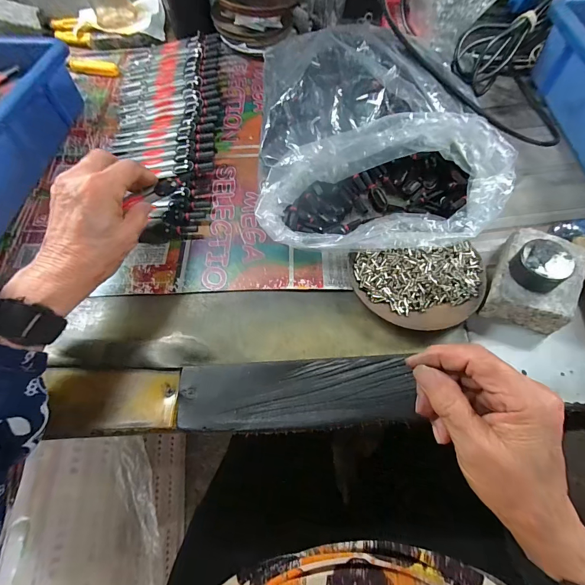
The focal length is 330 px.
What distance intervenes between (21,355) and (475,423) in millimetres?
288

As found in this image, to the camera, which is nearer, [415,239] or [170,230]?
[415,239]

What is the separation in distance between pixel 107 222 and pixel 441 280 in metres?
0.273

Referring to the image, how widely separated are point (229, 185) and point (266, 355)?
0.199 m

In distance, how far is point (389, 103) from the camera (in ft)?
1.073

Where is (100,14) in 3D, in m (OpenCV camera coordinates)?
(-0.286, -0.415, 0.497)

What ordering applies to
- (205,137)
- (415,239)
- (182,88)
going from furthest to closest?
(182,88)
(205,137)
(415,239)

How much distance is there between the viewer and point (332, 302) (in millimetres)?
299

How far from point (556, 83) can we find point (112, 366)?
555 millimetres

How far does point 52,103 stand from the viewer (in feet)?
1.268

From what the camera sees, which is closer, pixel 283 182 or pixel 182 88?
pixel 283 182

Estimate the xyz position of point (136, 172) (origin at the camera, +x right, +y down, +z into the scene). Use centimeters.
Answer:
(-13.1, -10.1, 28.1)

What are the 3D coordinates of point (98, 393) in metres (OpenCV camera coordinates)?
(-0.158, 0.083, 0.272)

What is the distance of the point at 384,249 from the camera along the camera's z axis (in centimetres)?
29.9

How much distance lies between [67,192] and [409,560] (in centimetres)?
41.8

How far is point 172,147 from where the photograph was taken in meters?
0.370

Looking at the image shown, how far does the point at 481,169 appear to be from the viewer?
298 millimetres

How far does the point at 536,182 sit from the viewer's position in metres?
0.355

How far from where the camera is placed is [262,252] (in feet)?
1.076

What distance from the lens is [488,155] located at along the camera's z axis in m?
0.287

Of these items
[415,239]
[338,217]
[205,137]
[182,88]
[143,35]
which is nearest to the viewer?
[415,239]

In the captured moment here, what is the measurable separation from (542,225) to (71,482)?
0.622m

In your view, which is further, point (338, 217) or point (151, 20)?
point (151, 20)
